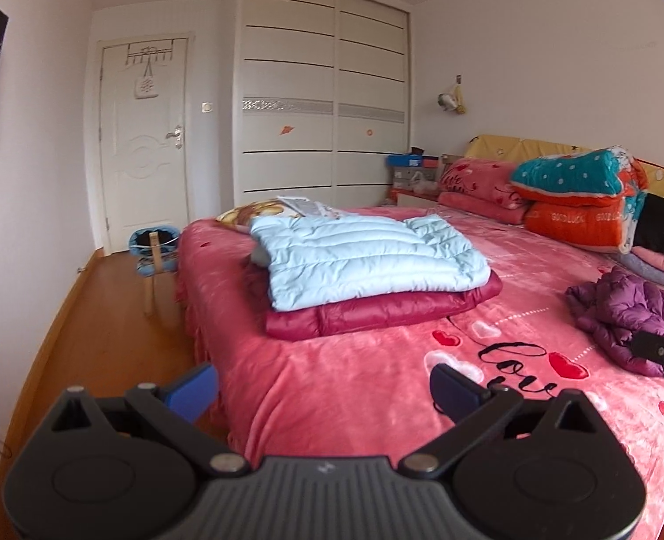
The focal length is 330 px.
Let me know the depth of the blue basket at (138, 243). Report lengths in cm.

122.2 cm

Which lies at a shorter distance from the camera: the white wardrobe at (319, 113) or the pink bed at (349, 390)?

the pink bed

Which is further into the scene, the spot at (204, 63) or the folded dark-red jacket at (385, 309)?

the spot at (204, 63)

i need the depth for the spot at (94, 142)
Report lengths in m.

1.864 m

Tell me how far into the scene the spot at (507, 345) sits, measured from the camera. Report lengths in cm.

46.7 cm

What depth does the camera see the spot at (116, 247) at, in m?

2.181 m

